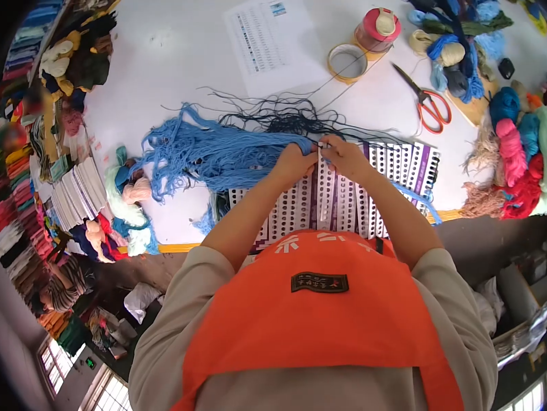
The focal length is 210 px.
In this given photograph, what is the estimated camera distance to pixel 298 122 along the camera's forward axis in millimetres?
489

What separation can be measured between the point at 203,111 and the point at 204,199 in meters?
0.278

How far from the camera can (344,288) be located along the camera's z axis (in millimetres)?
199

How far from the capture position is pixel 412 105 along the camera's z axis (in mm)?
393

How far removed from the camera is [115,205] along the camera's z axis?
2.186ft

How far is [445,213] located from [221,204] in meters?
0.680

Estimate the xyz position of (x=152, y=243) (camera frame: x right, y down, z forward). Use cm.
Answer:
(-55.0, 16.9, 83.4)

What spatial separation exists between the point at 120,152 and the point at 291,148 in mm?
694

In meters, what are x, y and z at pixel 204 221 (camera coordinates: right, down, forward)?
(-0.236, 0.053, 0.696)

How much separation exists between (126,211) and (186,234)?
27.6cm

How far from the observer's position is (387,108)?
16.51 inches

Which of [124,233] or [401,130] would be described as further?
[124,233]

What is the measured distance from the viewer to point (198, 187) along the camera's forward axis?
0.650 m

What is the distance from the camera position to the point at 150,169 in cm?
66.2

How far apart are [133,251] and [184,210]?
1.417ft

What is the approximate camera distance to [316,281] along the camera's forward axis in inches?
8.19

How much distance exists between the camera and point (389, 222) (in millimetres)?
347

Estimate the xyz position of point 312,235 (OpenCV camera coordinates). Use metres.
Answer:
(0.052, 0.041, 0.278)

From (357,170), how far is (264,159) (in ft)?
0.743
